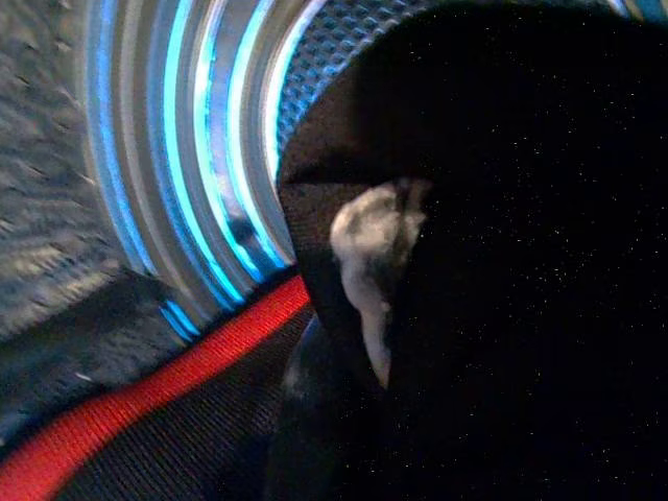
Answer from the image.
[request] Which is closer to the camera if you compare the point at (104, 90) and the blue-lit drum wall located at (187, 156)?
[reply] The point at (104, 90).
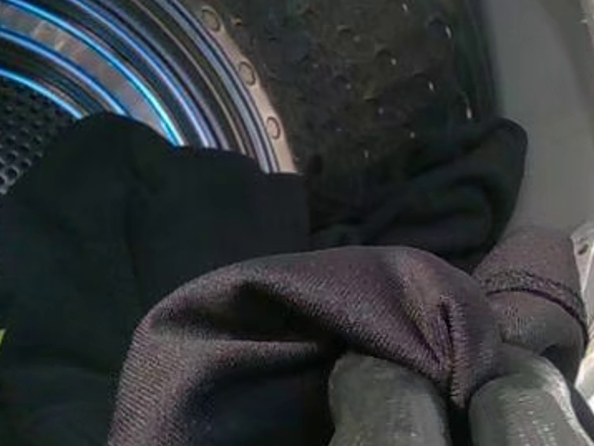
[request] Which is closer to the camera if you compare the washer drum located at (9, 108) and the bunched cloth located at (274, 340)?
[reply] The bunched cloth.
